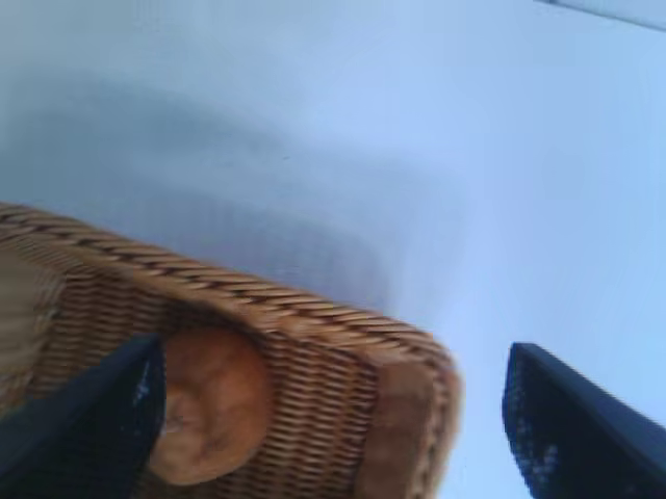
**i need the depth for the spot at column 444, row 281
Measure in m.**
0.337 metres.

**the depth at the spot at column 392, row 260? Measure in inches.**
13.3 inches.

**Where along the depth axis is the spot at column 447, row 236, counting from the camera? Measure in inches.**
13.4 inches.

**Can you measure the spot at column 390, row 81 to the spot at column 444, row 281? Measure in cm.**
13.4 centimetres.

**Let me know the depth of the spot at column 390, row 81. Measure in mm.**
347 millimetres.

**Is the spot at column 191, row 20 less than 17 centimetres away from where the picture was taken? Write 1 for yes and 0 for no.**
0

